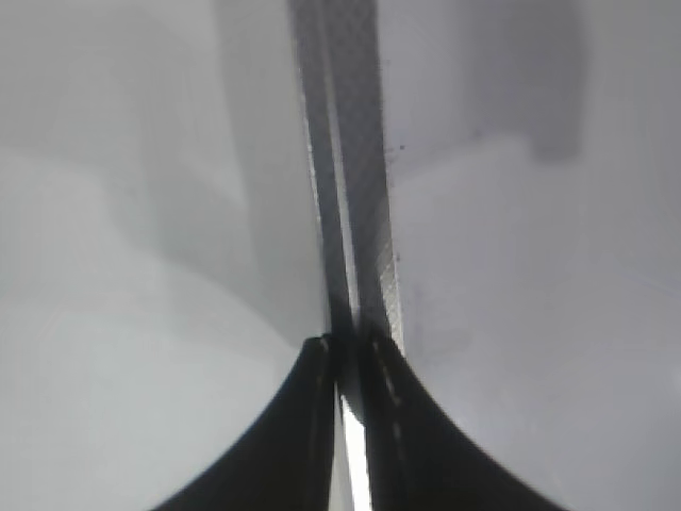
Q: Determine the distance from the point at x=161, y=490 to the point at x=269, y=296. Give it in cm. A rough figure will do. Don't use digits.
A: Six centimetres
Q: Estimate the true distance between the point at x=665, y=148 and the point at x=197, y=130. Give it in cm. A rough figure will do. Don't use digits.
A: Ten centimetres
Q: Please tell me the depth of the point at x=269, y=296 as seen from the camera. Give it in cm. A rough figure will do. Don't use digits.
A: Twelve centimetres
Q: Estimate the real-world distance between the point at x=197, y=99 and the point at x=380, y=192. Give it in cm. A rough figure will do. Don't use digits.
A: Four centimetres
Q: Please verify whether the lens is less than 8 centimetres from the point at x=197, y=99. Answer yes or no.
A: No
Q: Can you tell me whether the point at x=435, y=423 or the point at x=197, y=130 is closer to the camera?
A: The point at x=435, y=423
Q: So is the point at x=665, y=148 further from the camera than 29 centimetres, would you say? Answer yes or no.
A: No
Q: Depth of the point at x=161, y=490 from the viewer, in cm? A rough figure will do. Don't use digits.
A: Thirteen centimetres
